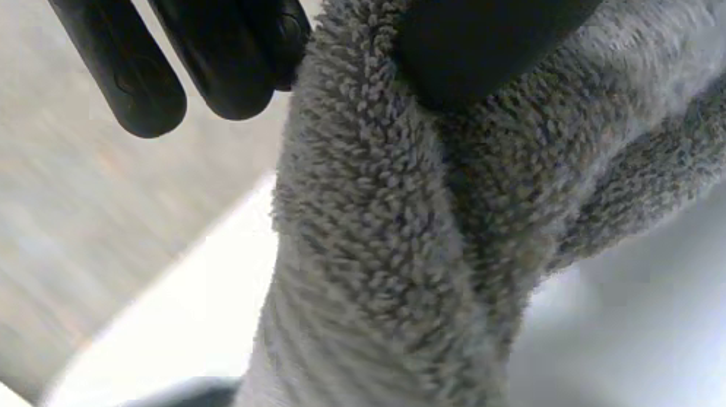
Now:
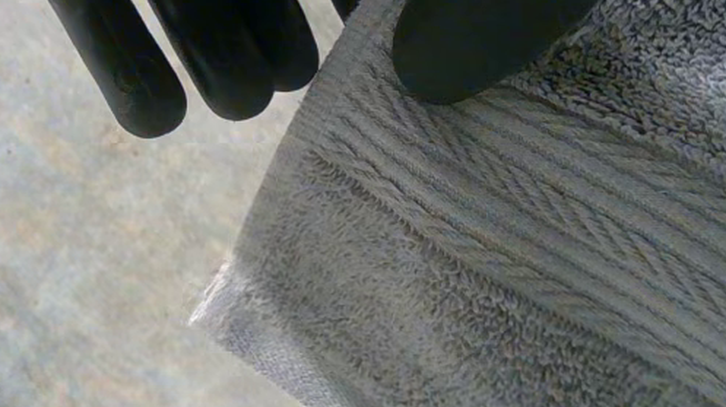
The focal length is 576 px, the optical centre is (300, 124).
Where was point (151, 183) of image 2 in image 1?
[9, 1]
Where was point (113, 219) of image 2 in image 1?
out of view
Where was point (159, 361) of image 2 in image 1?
[7, 203]
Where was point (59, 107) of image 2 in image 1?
out of view
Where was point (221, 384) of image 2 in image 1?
[76, 236]
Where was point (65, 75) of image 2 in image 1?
out of view
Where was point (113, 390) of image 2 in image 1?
out of view
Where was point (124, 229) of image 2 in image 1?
out of view
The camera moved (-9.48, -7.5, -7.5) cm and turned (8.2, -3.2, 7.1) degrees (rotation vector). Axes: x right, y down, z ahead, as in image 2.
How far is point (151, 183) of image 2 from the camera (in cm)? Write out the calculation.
In image 1: (9, 1)
Lens distortion: small
Corrected for the turn = (9, 1) rotated by (-8.2, 3.2, -7.1) degrees = (45, 120)
Parallax in x = 45 - 151 = -106 px
Pixels from centre = 45 - 300 = -255 px
Depth = (focal length * move right - pixels from centre * move ahead) / parallax = (576 * (-9.48) - (-255) * (-7.5)) / (-106) = (-5460.48 - 1912.5) / (-106) = -7372.98 / (-106) = 69.6 cm
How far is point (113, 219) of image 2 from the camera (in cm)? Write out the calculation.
In image 1: out of view, so can't triangulate
Estimated depth ~ 67.7 cm
